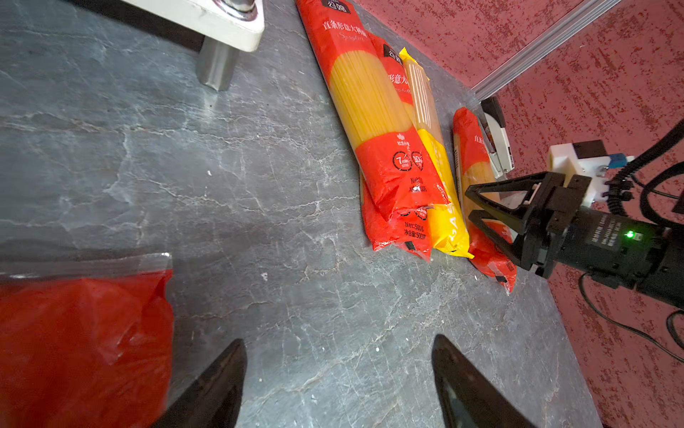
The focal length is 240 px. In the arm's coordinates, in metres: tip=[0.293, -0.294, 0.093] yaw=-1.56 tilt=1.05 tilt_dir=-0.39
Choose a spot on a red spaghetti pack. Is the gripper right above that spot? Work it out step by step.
Red spaghetti pack: at (395, 162)
Spot straight below the gripper: (262, 348)
Gap right in the picture ≈ 0.091 m
Gap up in the picture ≈ 0.146 m
Picture right, in the arm's axes = (cos(yaw), sin(yaw)) = (cos(-1.56), sin(-1.56)) = (0.011, -1.000)
Picture up, in the arm's axes = (-sin(yaw), cos(yaw)) = (1.000, 0.011)
Move = gap right × picture right + gap up × picture up = 0.091 × (0.011, -1.000) + 0.146 × (1.000, 0.011) = (0.147, -0.089) m
New position = tip + move = (0.293, -0.294) + (0.147, -0.089) = (0.440, -0.383) m
Distance to move = √(0.147² + (-0.089)²) = 0.172 m
Lined up (within 0.02 m)? 0.172 ≥ 0.02, so no
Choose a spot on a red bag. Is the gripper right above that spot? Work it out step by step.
Red bag: at (86, 332)
Spot straight below the gripper: (262, 348)
Gap right in the picture ≈ -0.082 m
Gap up in the picture ≈ 0.007 m
Picture right, in the arm's axes = (cos(yaw), sin(yaw)) = (cos(-1.56), sin(-1.56)) = (0.011, -1.000)
Picture up, in the arm's axes = (-sin(yaw), cos(yaw)) = (1.000, 0.011)
Move = gap right × picture right + gap up × picture up = -0.082 × (0.011, -1.000) + 0.007 × (1.000, 0.011) = (0.006, 0.082) m
New position = tip + move = (0.293, -0.294) + (0.006, 0.082) = (0.299, -0.212) m
Distance to move = √(0.006² + 0.082²) = 0.082 m
Lined up (within 0.02 m)? 0.082 ≥ 0.02, so no
